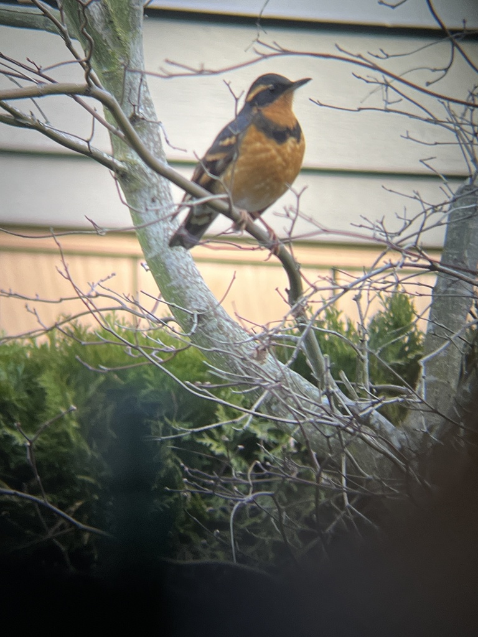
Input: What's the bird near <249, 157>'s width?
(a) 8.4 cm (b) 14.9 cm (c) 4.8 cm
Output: (a)
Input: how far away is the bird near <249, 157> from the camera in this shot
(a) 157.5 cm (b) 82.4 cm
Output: (b)
